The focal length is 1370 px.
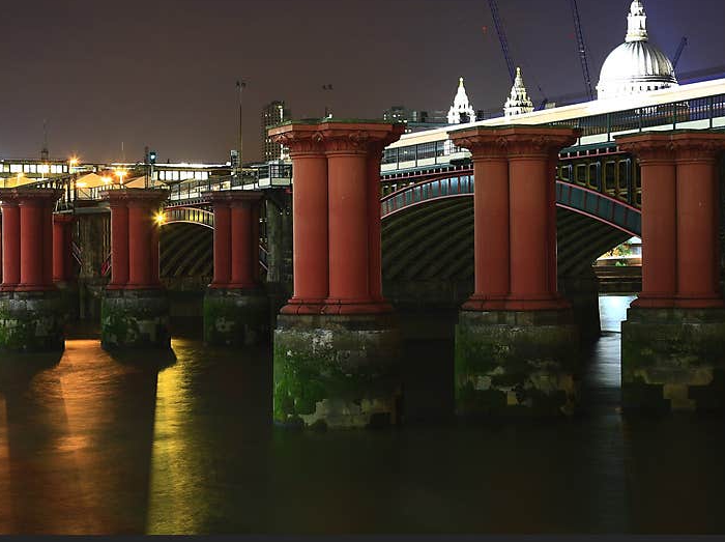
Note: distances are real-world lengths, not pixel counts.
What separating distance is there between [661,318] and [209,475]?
35.6 ft

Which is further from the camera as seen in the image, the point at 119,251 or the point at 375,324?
the point at 119,251

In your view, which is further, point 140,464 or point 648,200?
point 648,200

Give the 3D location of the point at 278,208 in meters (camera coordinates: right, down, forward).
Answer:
(-3.62, -2.66, 58.71)

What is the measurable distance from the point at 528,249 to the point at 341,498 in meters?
8.58

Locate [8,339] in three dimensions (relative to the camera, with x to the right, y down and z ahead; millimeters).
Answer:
(-12135, 2346, 46824)

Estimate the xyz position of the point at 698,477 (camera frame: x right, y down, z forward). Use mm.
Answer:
(5122, 3142, 21029)

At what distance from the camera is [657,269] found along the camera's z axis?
28259mm

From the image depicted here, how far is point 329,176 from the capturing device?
81.7ft

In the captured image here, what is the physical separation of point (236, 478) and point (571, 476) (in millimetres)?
5095

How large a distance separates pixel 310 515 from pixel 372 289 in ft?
24.1

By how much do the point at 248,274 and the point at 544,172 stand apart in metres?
24.3

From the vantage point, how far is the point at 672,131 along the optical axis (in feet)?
92.3

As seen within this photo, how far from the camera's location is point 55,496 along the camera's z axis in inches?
768

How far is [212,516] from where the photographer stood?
1811cm

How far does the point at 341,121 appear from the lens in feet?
80.3

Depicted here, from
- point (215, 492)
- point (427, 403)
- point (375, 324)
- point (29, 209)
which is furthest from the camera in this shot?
point (29, 209)

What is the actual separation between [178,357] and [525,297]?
2162cm

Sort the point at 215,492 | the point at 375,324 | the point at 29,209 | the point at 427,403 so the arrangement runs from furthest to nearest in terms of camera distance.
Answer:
the point at 29,209
the point at 427,403
the point at 375,324
the point at 215,492

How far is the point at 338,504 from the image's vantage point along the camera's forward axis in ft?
62.1

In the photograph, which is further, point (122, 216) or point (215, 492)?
point (122, 216)

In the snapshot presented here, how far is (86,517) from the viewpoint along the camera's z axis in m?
18.1

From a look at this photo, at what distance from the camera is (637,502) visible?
62.7 ft
